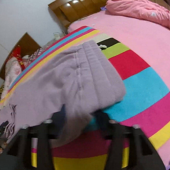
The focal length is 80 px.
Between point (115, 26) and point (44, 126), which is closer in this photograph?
point (44, 126)

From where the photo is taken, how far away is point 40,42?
1.258 metres

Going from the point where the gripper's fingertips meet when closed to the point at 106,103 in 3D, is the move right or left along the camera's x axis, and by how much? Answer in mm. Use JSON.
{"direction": "right", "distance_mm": 34}

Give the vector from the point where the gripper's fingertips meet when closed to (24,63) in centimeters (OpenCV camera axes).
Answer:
(-107.5, -44.5, 100.1)

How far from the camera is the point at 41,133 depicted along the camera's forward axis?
0.051 meters

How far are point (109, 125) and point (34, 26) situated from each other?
1.721 metres

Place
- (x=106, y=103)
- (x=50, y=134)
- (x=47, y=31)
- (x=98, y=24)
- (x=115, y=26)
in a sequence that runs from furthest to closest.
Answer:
(x=47, y=31), (x=98, y=24), (x=115, y=26), (x=106, y=103), (x=50, y=134)

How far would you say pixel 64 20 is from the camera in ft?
3.342

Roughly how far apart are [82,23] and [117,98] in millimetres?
933

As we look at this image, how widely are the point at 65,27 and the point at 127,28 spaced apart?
118.3cm

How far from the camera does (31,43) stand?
117.6 cm

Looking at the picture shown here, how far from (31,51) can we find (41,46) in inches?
9.33

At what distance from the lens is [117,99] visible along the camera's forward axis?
96mm

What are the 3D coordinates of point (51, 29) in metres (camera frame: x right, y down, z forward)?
(-0.603, -1.059, 1.153)

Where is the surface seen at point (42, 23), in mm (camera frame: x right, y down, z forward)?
(-753, -1139, 991)

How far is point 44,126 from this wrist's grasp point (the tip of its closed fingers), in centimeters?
7.4

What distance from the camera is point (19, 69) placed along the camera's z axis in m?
0.964

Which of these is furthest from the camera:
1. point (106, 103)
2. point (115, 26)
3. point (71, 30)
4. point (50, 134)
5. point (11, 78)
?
point (11, 78)

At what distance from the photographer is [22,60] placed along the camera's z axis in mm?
1108

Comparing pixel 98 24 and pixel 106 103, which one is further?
pixel 98 24

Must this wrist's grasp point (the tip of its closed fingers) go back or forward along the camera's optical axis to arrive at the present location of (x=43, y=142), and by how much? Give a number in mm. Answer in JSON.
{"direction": "back", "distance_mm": 86}

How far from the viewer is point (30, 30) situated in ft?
3.233

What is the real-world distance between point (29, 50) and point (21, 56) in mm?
249

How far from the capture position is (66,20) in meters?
1.025

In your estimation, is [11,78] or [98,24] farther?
[11,78]

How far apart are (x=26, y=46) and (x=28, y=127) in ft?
5.771

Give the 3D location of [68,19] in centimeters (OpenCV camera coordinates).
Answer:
(-25.1, -109.7, 98.8)
